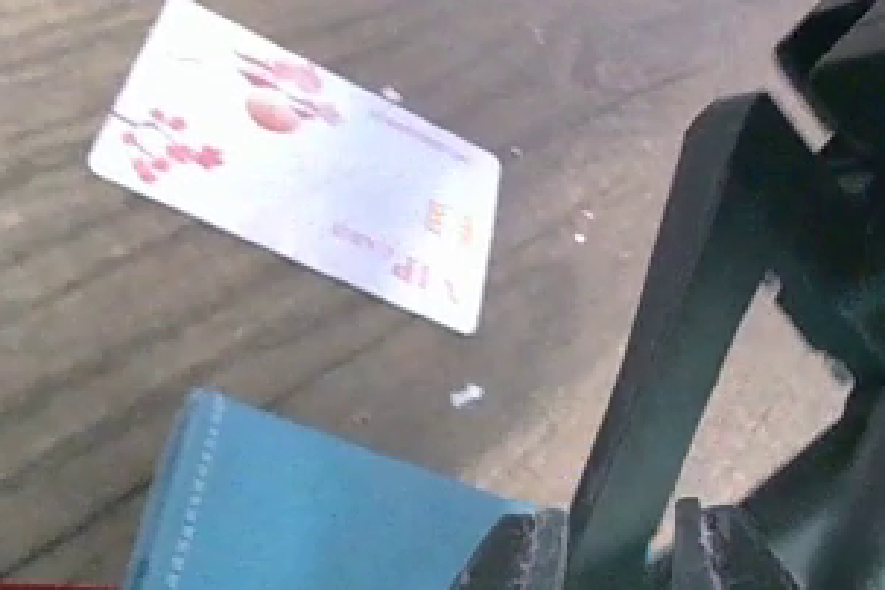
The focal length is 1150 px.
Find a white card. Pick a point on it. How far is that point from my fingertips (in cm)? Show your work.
Where the fingertips would meet: at (623, 578), depth ~ 9.5 cm
White card: at (232, 129), depth ~ 24.1 cm
Forward = object depth - fingertip depth = 24.1 - 9.5 = 14.6 cm
Right of the fingertips ~ -8.2 cm
Down from the fingertips ~ -4.1 cm
Straight-line distance = sqrt(forward**2 + right**2 + down**2) = sqrt(14.6**2 + (-8.2)**2 + (-4.1)**2) = 17.2 cm
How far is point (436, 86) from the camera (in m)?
0.288
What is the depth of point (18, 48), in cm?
22.1
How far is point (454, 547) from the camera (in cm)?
18.8
